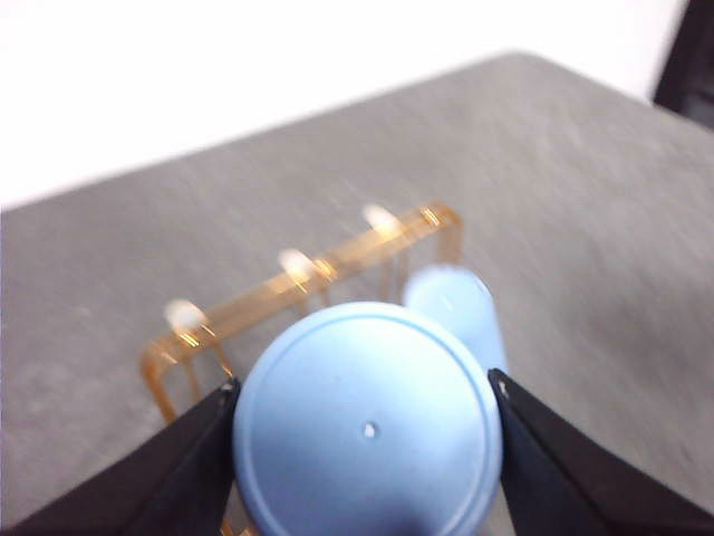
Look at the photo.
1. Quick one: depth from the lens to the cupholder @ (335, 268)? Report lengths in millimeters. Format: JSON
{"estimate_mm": 317}
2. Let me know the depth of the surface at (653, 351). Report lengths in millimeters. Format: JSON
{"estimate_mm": 497}
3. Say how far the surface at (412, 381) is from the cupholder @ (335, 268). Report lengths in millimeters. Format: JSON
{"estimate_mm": 210}
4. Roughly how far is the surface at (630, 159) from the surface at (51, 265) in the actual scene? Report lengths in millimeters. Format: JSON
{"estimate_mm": 775}
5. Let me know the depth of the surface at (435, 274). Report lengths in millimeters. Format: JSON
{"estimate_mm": 358}
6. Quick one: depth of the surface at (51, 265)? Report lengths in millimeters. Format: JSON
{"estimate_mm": 565}
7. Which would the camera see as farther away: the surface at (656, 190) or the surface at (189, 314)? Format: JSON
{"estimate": "surface at (656, 190)"}
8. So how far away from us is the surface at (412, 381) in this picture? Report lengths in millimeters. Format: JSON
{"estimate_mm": 110}
